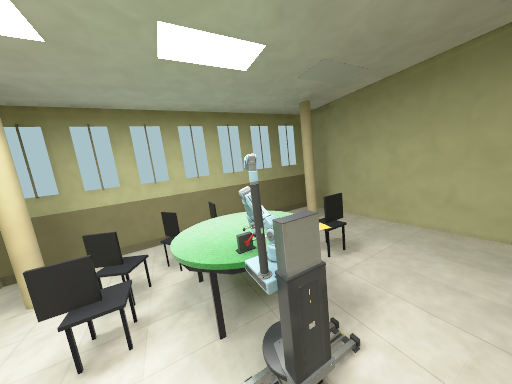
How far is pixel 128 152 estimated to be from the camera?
381.4 centimetres

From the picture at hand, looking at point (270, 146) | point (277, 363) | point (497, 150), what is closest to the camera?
point (277, 363)

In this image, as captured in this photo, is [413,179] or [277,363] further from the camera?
[413,179]

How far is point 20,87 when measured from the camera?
2.543 m

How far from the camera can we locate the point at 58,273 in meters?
1.551

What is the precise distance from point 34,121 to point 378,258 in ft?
19.980

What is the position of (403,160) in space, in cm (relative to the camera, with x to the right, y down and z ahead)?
(294.2, -62.8, 363.1)

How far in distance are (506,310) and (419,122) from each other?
9.717ft

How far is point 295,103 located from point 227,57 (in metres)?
2.683

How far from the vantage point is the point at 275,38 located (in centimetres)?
214.9

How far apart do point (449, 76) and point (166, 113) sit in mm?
5228

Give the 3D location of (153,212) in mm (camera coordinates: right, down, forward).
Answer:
(-2283, 457, 4054)

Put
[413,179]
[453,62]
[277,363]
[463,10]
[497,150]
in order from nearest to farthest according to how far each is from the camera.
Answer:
[277,363]
[463,10]
[497,150]
[453,62]
[413,179]

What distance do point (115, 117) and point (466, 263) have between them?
20.340 feet

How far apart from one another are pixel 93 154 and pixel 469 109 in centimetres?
647.9

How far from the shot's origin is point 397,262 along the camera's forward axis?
2.535m

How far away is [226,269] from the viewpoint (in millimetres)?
1537

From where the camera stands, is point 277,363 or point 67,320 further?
point 67,320

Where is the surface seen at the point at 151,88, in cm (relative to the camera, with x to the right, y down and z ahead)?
(-172.3, -170.7, 300.2)

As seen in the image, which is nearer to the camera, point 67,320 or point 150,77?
point 67,320

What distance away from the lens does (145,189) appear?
4.004m

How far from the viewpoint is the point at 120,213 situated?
3.777 meters

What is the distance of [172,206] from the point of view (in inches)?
166.34
